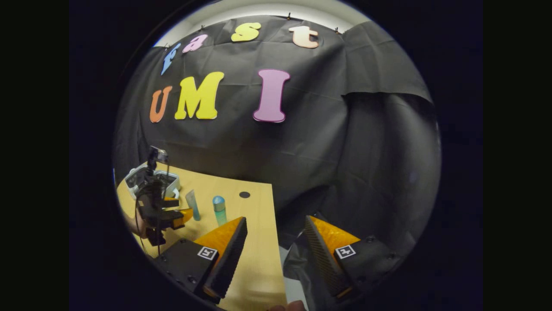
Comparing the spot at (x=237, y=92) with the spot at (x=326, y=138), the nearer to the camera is the spot at (x=237, y=92).
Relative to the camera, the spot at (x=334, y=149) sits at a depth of 0.794 m.
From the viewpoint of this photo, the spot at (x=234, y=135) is 0.729 m away.
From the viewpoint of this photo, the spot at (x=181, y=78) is 0.541 m away.
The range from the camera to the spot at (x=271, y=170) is 0.819 m.
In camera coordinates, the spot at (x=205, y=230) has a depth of 0.423 m.
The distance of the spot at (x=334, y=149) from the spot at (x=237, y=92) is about 0.665 m.
